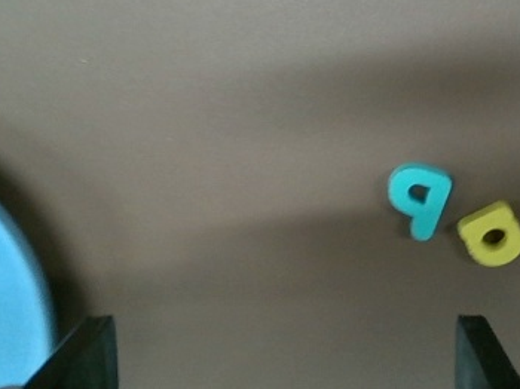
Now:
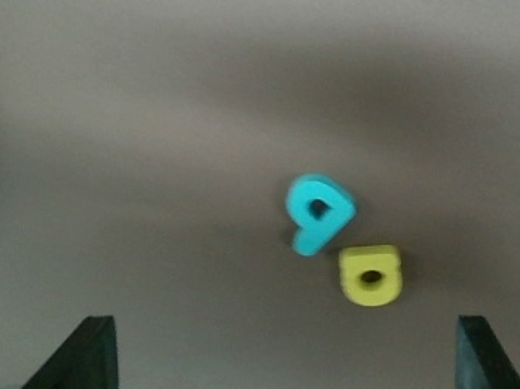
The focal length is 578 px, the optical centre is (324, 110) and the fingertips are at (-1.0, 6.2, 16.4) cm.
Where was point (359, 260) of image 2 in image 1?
[476, 225]
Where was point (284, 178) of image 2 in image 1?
[379, 177]
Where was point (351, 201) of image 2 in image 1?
[445, 175]
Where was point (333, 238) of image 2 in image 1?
[442, 215]
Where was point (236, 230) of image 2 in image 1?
[357, 239]
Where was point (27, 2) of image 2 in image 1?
[114, 118]
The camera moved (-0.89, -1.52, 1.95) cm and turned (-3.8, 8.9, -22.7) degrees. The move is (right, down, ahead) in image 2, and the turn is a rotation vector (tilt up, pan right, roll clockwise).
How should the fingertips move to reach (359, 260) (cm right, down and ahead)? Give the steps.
Same point in image 1: (476, 225)
Lens distortion: small
With the camera's turn undone = (476, 225) rotated by (3.8, -8.9, 22.7) degrees = (338, 215)
Parallax in y = 215 - 260 = -45 px
Pixels from centre = 215 - 110 = 105 px
Depth = (focal length * move down - pixels from centre * move ahead) / parallax = (578 * (-1.52) - 105 * 1.95) / (-45) = (-878.56 - 204.75) / (-45) = -1083.31 / (-45) = 24.1 cm
Right of the camera = (x - centre x) * depth / focal length = (359 - 324) * 24.1 / 578 = 1.5 cm
Down from the camera = (y - centre y) * depth / focal length = (260 - 110) * 24.1 / 578 = 6.3 cm
Offset = (right, down, depth) - fingertips = (1.5, 6.3, 24.1) - (-1.0, 6.2, 16.4) = (2.5, 0.1, 7.7) cm
Would closing now pinch that exact spot? no
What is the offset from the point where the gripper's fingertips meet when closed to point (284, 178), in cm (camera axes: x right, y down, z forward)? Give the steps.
Same point in image 1: (379, 177)
Lens distortion: small
With the camera's turn undone = (379, 177) rotated by (3.8, -8.9, 22.7) degrees = (269, 138)
Parallax in y = 138 - 178 = -40 px
Pixels from centre = 138 - 110 = 28 px
Depth = (focal length * move down - pixels from centre * move ahead) / parallax = (578 * (-1.52) - 28 * 1.95) / (-40) = (-878.56 - 54.6) / (-40) = -933.16 / (-40) = 23.3 cm
Right of the camera = (x - centre x) * depth / focal length = (284 - 324) * 23.3 / 578 = -1.6 cm
Down from the camera = (y - centre y) * depth / focal length = (178 - 110) * 23.3 / 578 = 2.7 cm
Offset = (right, down, depth) - fingertips = (-1.6, 2.7, 23.3) - (-1.0, 6.2, 16.4) = (-0.6, -3.5, 6.9) cm
Would closing now pinch that exact spot? no
